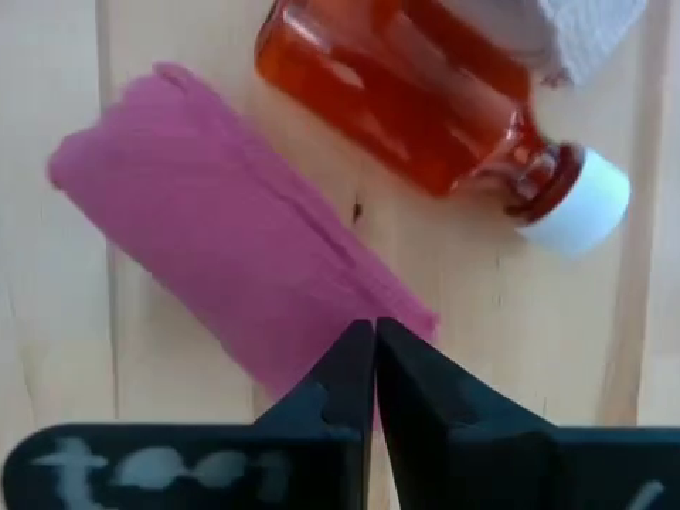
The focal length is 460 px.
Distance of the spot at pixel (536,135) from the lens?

The camera is 12.0 centimeters from the spot at pixel (536,135).

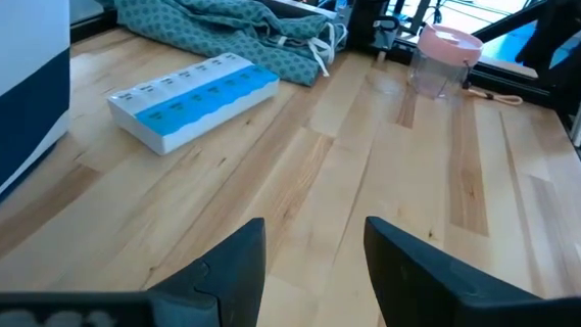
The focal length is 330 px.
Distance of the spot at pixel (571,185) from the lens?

The camera is 41.3 centimeters from the spot at pixel (571,185).

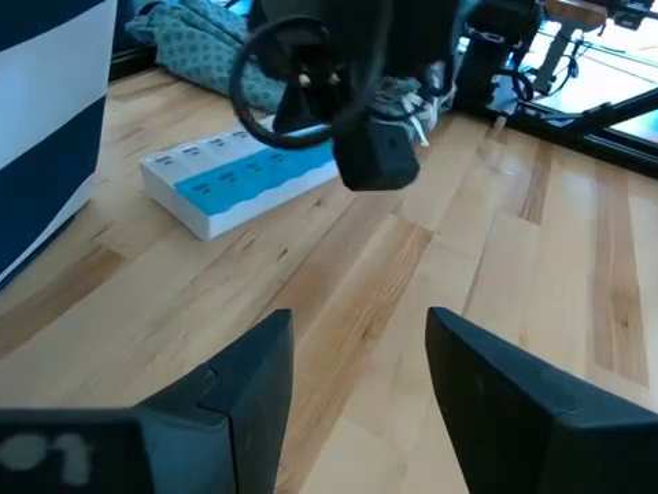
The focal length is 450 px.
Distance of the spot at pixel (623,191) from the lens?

The camera is 53.2 centimeters from the spot at pixel (623,191).

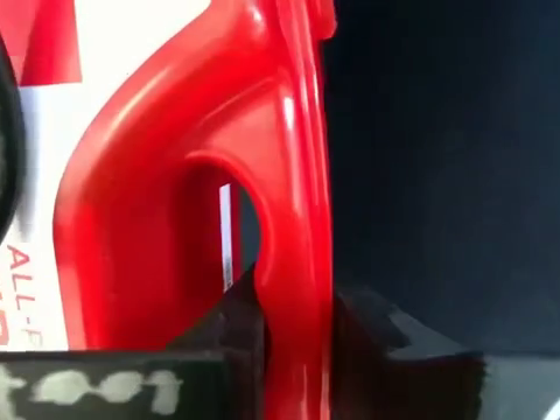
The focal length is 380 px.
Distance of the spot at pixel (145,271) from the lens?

The camera is 10.1 centimeters from the spot at pixel (145,271).

